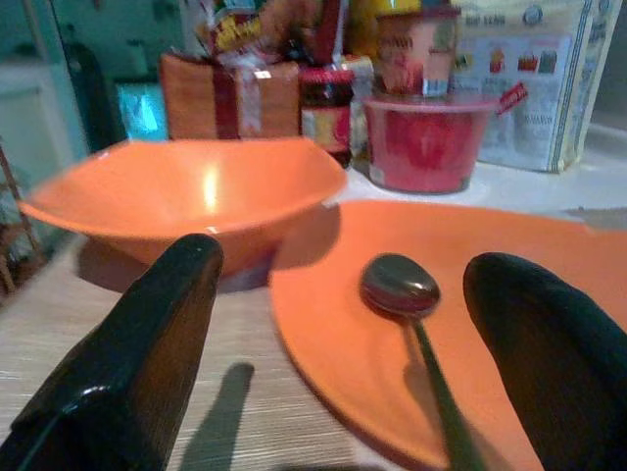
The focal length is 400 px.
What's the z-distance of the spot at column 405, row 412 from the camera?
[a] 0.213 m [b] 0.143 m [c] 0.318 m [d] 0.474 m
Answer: b
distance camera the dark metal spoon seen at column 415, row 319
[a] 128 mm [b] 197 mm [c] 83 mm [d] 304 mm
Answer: b
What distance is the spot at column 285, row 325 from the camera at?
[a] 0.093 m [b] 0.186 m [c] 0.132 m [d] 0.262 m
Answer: b
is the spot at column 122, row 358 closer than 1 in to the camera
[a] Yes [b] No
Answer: b
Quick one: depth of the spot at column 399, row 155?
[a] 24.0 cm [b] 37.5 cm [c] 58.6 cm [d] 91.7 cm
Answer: b
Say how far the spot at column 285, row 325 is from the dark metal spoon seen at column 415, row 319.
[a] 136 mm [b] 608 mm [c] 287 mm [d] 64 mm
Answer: d
